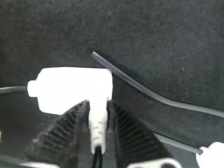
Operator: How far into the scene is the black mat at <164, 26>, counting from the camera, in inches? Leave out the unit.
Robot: 4.2
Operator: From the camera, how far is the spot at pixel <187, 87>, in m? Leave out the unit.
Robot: 0.129
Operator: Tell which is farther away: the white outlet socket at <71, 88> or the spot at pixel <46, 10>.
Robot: white outlet socket at <71, 88>
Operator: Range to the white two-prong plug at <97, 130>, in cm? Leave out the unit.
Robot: 11.9
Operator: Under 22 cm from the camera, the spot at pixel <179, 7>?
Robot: yep
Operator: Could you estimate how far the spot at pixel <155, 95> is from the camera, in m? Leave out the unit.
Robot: 0.133
